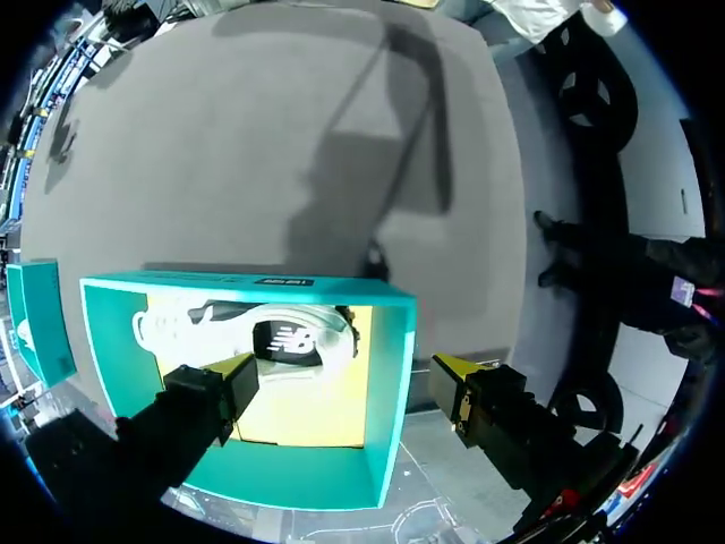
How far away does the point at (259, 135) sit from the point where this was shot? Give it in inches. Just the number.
11.0

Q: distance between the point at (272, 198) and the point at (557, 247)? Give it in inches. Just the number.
70.0

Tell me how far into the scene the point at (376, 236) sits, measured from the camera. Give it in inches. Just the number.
12.3

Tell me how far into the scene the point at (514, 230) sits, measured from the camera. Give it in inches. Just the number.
13.4

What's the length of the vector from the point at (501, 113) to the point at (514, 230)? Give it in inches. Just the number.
9.2

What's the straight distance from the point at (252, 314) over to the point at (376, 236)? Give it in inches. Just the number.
7.2

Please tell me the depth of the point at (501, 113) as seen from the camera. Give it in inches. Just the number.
12.6

